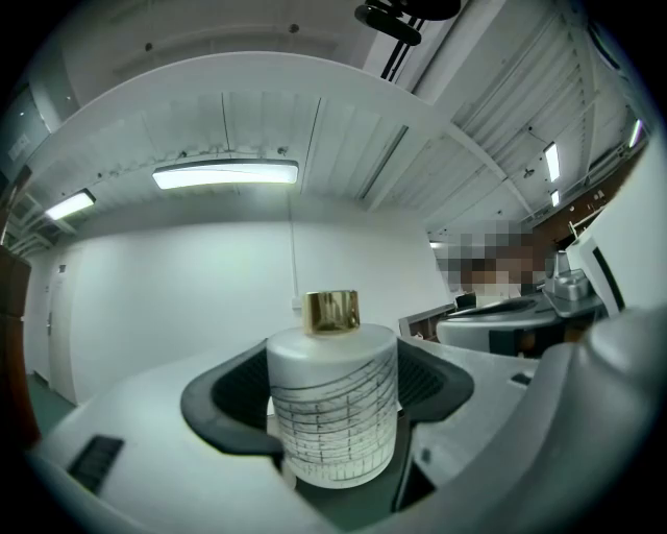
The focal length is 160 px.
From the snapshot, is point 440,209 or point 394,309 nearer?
point 394,309

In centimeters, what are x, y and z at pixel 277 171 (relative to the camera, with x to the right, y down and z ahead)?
(-39.8, -67.4, 98.5)

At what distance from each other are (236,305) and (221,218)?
85.3 centimetres

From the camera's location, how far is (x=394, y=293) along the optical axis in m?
1.611

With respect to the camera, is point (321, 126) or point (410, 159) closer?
point (321, 126)

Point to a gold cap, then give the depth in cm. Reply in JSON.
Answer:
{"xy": [331, 312], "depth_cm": 9.2}

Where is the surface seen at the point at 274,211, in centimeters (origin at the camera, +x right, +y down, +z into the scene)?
(-60.6, -56.6, 150.8)

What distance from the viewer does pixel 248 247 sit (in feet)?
4.273

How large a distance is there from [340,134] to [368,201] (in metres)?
0.956

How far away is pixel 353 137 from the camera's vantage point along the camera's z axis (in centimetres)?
114.6

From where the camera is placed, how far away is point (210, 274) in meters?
1.118

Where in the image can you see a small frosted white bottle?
(335,407)

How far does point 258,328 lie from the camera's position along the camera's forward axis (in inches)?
43.89

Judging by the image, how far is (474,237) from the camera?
3.654 m

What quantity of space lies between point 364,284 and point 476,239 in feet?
15.124

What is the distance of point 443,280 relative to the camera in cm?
195.6

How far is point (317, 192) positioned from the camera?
1729 mm

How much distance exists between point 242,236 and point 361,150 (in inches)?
54.19
